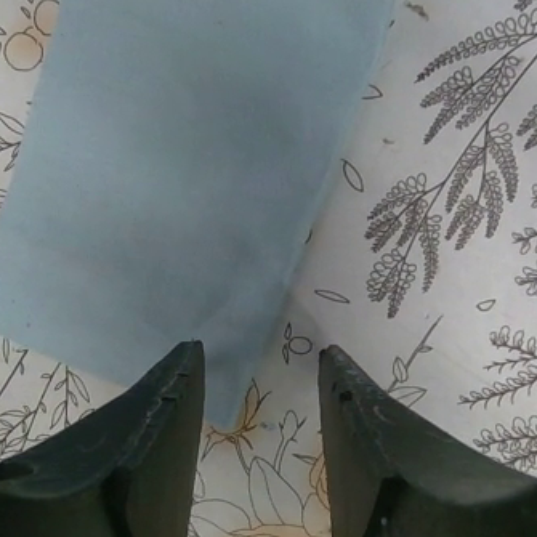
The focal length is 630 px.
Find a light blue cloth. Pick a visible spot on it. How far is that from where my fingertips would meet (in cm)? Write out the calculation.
Where the fingertips would meet: at (258, 359), depth ≈ 14.9 cm
Light blue cloth: at (223, 23), depth ≈ 14.2 cm
Forward = object depth − fingertip depth = 14.2 − 14.9 = -0.7 cm
Right of the fingertips ≈ -0.8 cm
Down from the fingertips ≈ -7.8 cm
Total distance = √(forward² + right² + down²) = √((-0.7)² + (-0.8)² + (-7.8)²) = 7.9 cm
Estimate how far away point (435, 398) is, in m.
0.152
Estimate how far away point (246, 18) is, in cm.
14.1
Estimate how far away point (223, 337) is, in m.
0.156
